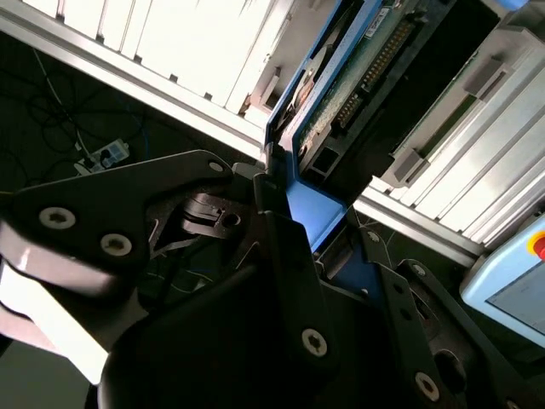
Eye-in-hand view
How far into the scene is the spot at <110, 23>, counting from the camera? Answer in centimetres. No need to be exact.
It's about 33 centimetres away.
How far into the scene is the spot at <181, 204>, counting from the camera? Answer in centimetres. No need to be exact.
It's about 10 centimetres away.
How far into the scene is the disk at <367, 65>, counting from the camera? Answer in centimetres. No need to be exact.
It's about 12 centimetres away.
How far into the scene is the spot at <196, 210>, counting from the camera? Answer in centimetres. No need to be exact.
It's about 11 centimetres away.
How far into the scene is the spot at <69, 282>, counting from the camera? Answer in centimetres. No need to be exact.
It's about 6 centimetres away.
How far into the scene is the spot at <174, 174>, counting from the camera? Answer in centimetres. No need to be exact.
It's about 10 centimetres away.
